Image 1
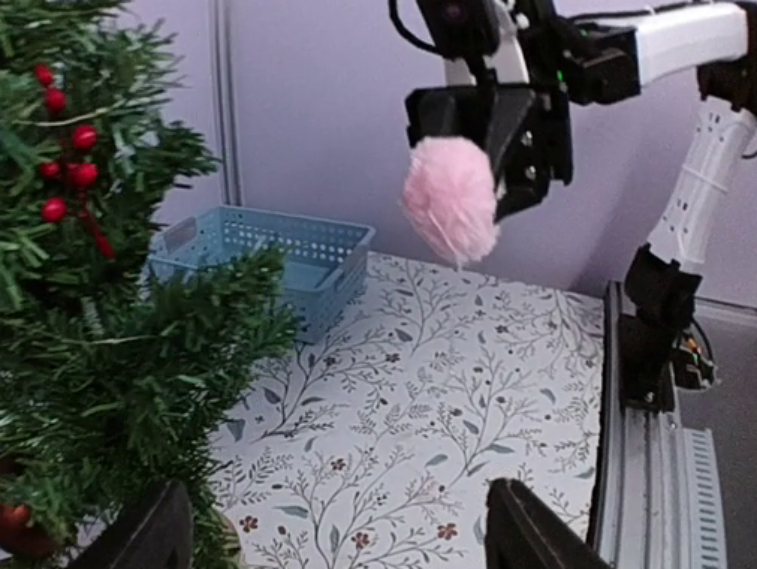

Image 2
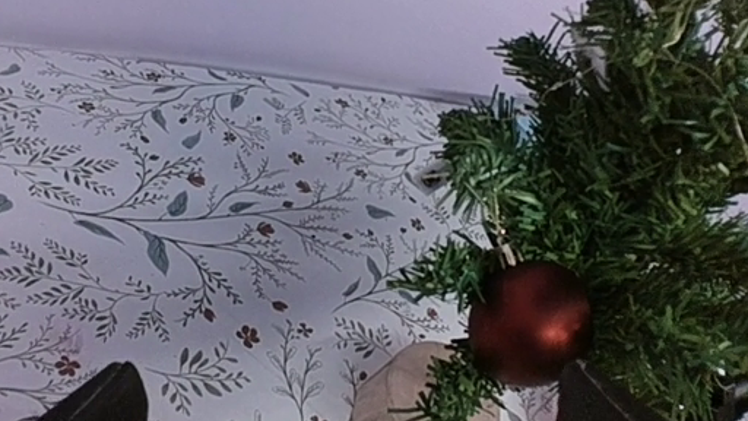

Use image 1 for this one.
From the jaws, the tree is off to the left as seen in the photo.
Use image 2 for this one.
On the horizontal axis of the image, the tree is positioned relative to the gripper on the right.
